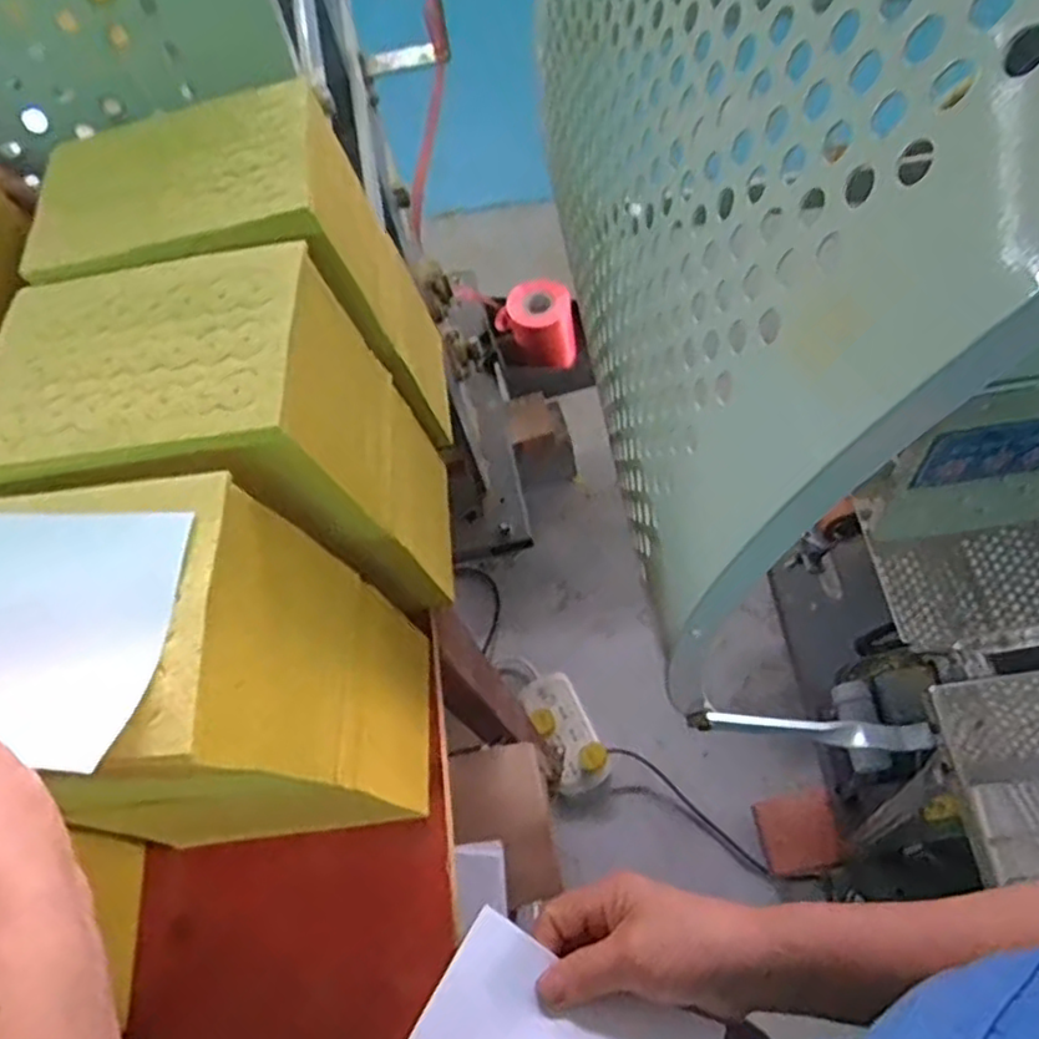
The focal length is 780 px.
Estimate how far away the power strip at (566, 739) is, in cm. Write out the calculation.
Edge pixels: (543, 674), (590, 792)
Actual span ~ 22.6 cm
Span in the image = sqrt((590 - 543)**2 + (792 - 674)**2) = 127 px
Depth = focal length * actual span / span in the image = 780 * 22.6 / 127 = 138.8 cm
